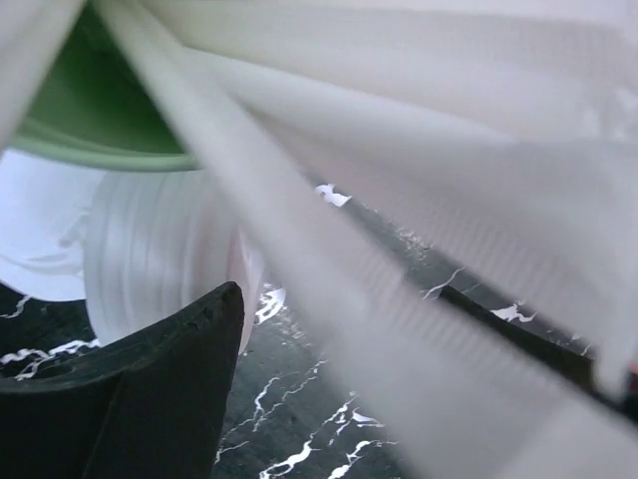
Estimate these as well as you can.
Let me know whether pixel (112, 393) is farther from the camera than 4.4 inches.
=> no
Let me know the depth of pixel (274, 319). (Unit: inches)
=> 10.0 inches
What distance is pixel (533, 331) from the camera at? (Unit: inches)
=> 11.3 inches
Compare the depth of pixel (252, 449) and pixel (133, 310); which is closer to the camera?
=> pixel (133, 310)
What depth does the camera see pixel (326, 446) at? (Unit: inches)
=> 11.4 inches
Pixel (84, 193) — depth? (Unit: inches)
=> 7.5 inches
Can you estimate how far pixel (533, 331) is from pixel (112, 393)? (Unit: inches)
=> 11.3 inches
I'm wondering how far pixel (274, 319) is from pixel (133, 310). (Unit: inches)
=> 3.2 inches
